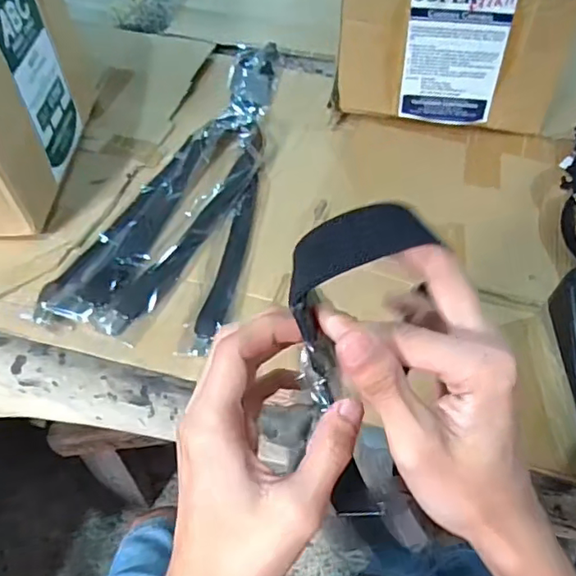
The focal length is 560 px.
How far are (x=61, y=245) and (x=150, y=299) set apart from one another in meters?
0.150

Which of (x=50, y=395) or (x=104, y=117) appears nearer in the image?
(x=50, y=395)

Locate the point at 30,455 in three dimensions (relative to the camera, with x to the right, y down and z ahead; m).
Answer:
(-0.562, 0.375, 1.269)

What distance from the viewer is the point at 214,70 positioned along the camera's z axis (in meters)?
1.010

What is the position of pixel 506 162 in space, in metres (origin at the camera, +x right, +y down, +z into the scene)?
(0.340, -0.193, 0.858)

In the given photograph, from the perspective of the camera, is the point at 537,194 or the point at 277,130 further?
the point at 277,130

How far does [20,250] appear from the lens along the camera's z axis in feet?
2.457

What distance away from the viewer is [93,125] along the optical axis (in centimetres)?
92.0

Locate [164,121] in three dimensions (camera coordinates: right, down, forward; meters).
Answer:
(-0.189, -0.257, 0.934)

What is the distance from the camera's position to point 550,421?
1.925 feet

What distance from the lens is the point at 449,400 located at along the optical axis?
0.229 m

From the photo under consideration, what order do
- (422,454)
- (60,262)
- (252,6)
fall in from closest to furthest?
(422,454)
(60,262)
(252,6)

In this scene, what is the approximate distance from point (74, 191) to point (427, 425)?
708 mm

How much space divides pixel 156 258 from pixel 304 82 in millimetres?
491

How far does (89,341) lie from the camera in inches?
25.36

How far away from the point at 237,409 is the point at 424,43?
736 mm

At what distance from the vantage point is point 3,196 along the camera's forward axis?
69.7 centimetres

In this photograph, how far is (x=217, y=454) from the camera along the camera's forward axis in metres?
0.233

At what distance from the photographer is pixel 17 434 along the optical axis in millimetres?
1291

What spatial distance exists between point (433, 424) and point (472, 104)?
76.8 centimetres

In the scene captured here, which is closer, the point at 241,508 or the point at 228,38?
the point at 241,508

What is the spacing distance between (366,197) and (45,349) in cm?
46.5

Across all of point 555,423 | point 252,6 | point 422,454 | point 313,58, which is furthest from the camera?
point 252,6
